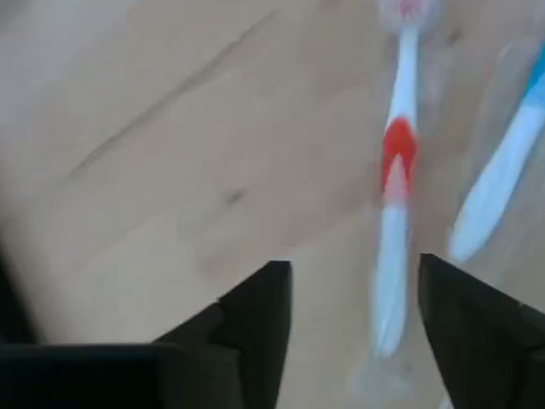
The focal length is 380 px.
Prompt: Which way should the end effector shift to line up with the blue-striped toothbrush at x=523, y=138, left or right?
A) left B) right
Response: B) right

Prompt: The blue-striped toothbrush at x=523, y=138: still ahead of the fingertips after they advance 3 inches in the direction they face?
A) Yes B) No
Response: B) No

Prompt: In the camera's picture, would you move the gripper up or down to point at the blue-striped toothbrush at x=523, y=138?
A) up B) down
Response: A) up

